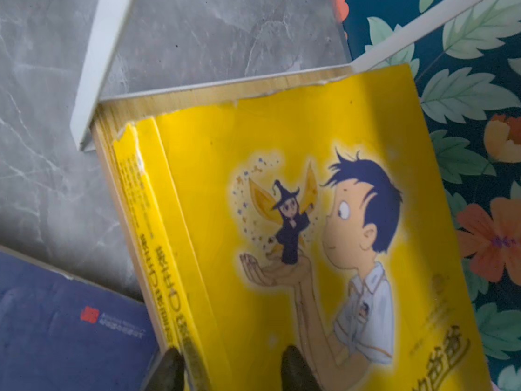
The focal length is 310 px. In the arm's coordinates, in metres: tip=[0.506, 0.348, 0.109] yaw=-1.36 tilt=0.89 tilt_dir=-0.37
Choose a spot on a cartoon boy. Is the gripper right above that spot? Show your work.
Cartoon boy: at (382, 207)
Going straight down, the gripper lands at: (216, 358)
Error right in the image: about 0.081 m
Error up in the image: about 0.050 m
Image right, in the arm's axes = (cos(yaw), sin(yaw)) = (cos(-1.36), sin(-1.36)) = (0.209, -0.978)
Image up, in the arm's axes = (-sin(yaw), cos(yaw)) = (0.978, 0.209)
Move = error right * image right + error up * image up = 0.081 * (0.209, -0.978) + 0.050 * (0.978, 0.209) = (0.066, -0.069) m
Target = tip + move = (0.506, 0.348) + (0.066, -0.069) = (0.572, 0.279) m
Distance to move = sqrt(0.066^2 + (-0.069)^2) = 0.095 m
Lined up (within 0.02 m)? 0.095 >= 0.02, so no
